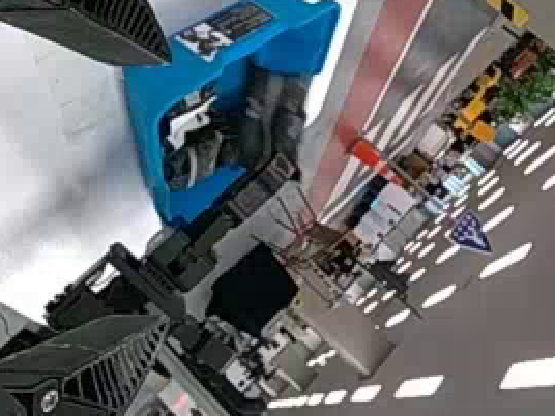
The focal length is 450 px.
The segment joining the surface at 218,400 and the surface at 388,73 has a length of 3.19 m.
From the viewpoint of this photo, the surface at 154,123 is 0.37 m away.
The surface at 450,137 has a depth from the camera of 9.53 m.
From the camera's viewpoint, the closer of the surface at 464,141 and the surface at 253,247 is the surface at 253,247.
Looking through the camera, the surface at 456,410 is about 4.19 m away.
The estimated depth of the surface at 388,73 from the camera is 4.18 m.
